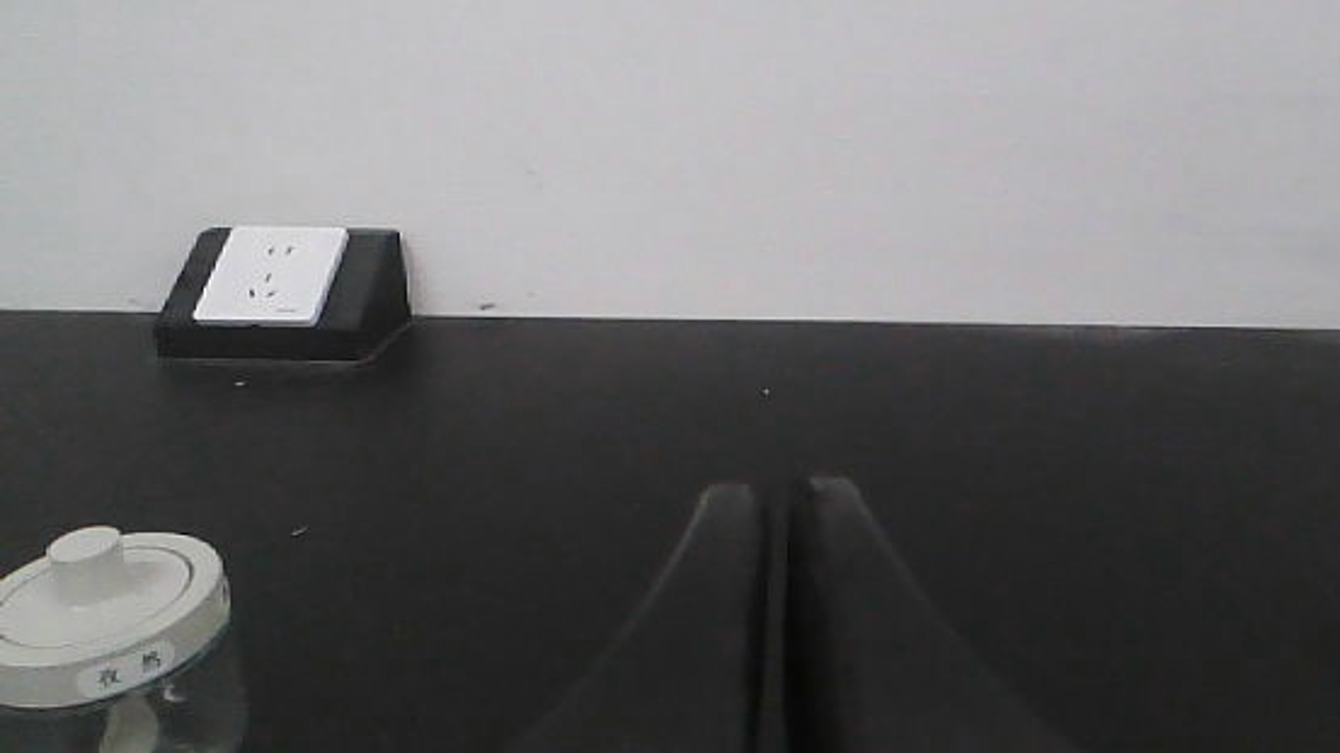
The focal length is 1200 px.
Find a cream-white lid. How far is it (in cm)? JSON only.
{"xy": [105, 613], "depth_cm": 41.1}
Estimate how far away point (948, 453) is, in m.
0.699
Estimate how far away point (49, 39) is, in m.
0.872
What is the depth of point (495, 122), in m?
0.870
